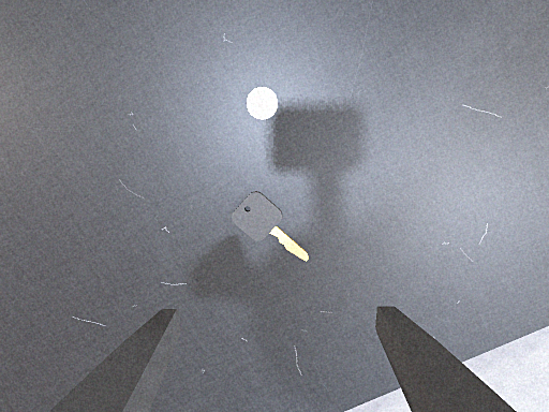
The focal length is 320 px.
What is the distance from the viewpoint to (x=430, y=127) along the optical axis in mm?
203

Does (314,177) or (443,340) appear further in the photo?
(443,340)

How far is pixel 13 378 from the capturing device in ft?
0.854

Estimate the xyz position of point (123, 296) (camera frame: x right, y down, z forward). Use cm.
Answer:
(-11.2, 6.8, 23.9)

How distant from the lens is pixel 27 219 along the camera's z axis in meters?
0.226

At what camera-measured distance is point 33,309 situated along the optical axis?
0.244 metres

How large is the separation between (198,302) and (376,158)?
16.3cm

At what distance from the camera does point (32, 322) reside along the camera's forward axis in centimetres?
24.7

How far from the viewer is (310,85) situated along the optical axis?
0.653 feet

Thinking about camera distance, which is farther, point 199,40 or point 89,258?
point 89,258

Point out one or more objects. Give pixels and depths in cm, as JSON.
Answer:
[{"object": "coin", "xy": [262, 103], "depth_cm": 20.0}, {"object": "key", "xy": [264, 222], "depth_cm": 21.8}]

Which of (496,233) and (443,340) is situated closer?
(496,233)

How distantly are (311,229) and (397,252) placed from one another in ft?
0.205

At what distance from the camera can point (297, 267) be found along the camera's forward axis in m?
0.229

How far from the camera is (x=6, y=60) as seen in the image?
0.659 feet

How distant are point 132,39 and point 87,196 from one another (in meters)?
0.108

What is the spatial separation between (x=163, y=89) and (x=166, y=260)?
11.6 centimetres

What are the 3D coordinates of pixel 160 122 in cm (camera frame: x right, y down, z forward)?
(-7.4, -5.4, 20.7)
